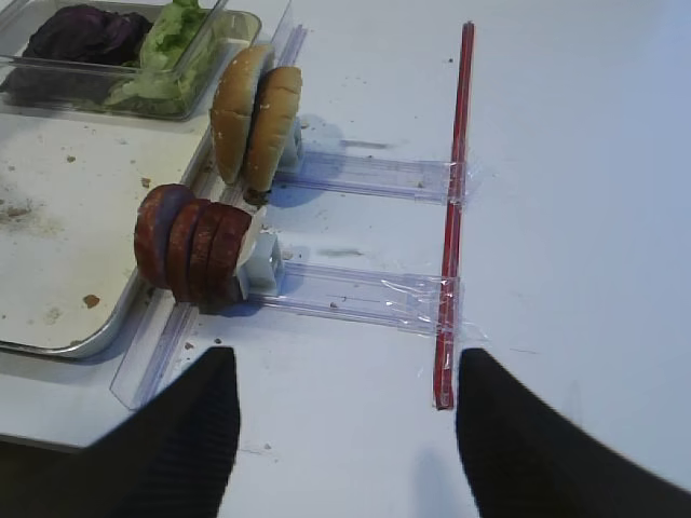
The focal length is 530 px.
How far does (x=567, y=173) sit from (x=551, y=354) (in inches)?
5.97

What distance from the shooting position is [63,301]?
32.0 centimetres

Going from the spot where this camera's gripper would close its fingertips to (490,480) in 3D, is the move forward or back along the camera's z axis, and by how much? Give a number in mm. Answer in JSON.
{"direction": "back", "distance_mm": 54}

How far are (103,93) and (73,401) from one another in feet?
0.807

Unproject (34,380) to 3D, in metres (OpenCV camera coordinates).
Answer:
(-0.177, 0.077, 0.299)

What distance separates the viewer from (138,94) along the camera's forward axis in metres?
0.406

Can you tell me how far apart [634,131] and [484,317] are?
218mm

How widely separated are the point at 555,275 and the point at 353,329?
0.435 feet

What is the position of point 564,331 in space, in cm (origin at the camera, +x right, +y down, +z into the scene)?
(12.6, 5.2, 31.0)

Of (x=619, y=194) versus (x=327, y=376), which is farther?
(x=619, y=194)

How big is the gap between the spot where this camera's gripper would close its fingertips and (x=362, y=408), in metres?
0.174

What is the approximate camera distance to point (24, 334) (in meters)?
0.307

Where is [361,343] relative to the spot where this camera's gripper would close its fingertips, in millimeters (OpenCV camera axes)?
(8, 34, 187)

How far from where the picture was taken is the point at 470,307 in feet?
1.051

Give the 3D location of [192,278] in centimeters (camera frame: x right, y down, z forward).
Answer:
(-8.6, 2.0, 29.0)

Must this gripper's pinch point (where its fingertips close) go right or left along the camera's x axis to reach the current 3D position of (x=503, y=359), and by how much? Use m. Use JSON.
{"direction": "right", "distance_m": 0.088}

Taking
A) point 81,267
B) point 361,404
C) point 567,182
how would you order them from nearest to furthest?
point 361,404, point 81,267, point 567,182

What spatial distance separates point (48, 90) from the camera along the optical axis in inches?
16.83

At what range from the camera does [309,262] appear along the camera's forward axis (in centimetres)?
34.4

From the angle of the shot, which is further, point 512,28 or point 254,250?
point 512,28

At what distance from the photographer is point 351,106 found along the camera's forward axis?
1.448 ft

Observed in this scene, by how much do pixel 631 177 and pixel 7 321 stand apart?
0.423 m

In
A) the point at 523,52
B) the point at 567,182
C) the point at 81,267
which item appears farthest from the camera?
the point at 523,52

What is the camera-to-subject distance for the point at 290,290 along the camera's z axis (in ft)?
1.084

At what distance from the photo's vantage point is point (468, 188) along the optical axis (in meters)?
0.381

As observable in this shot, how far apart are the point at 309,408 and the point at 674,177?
1.008 ft

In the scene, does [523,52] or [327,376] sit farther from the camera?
[523,52]
